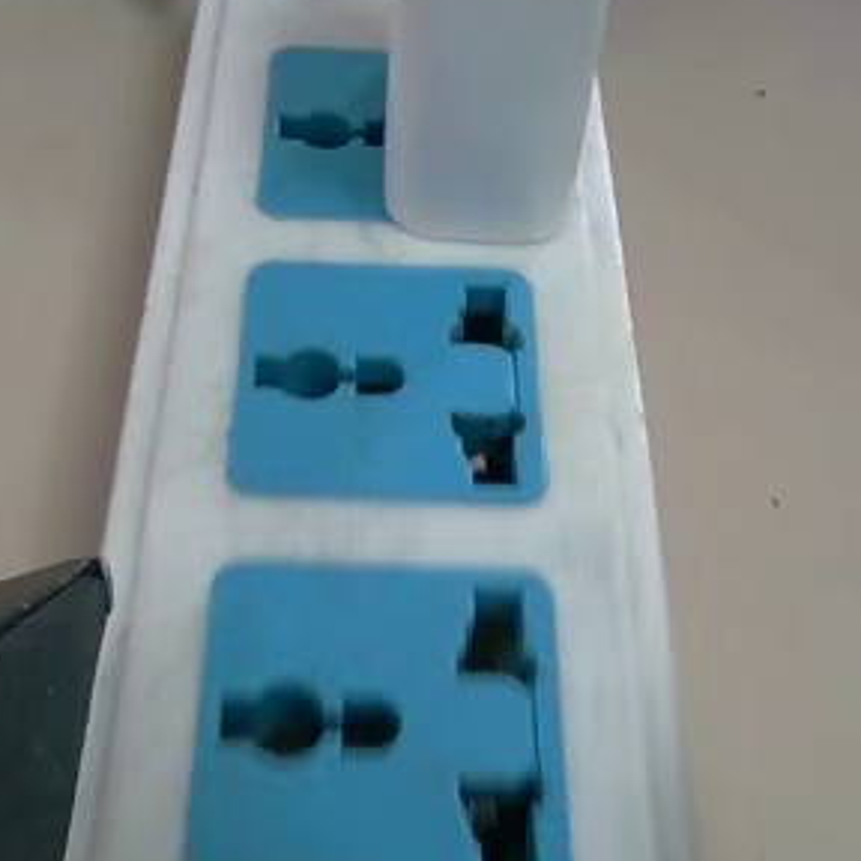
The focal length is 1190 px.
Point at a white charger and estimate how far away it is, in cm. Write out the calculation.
Pixel: (509, 1)
Edge pixels: (393, 11), (605, 17)
Size in the image = sqrt((605 - 393)^2 + (17 - 11)^2) = 212 px
Real size ≈ 2.1 cm
Depth = focal length * real size / size in the image = 1190 * 2.1 / 212 = 11.8 cm
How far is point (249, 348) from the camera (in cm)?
13.0
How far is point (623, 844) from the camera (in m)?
0.103
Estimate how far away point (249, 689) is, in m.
0.108
